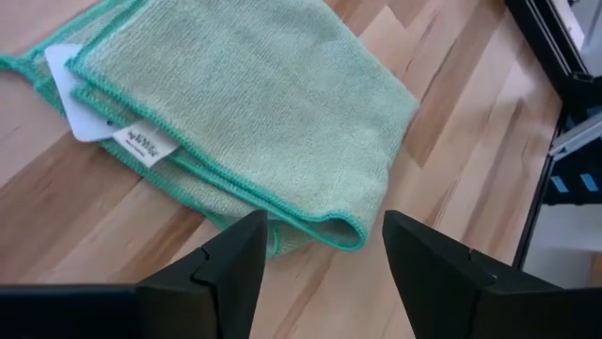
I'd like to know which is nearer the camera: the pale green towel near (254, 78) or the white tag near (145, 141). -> The white tag, by the look of it.
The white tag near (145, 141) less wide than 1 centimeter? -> Nope.
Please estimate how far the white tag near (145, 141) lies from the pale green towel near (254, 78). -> About 8.3 centimeters.
